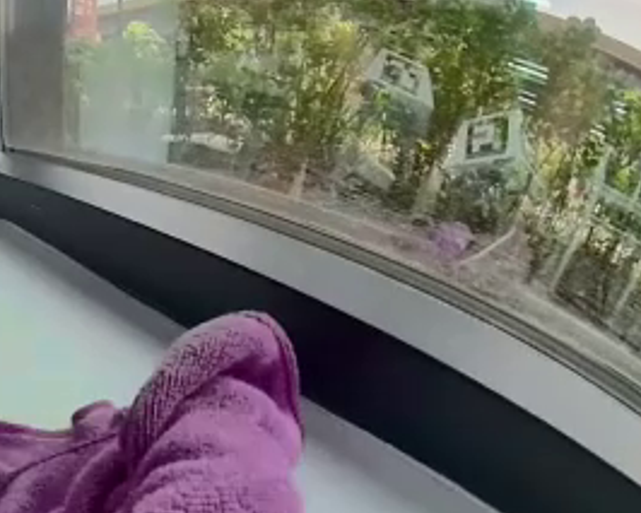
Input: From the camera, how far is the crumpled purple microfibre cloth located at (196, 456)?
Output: 7.5 cm
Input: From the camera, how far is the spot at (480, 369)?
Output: 17.5 cm
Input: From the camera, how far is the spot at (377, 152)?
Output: 25.1 cm
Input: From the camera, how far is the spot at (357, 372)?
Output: 19.0 cm
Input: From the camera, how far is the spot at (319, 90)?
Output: 25.7 cm
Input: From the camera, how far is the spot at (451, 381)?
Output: 17.0 cm
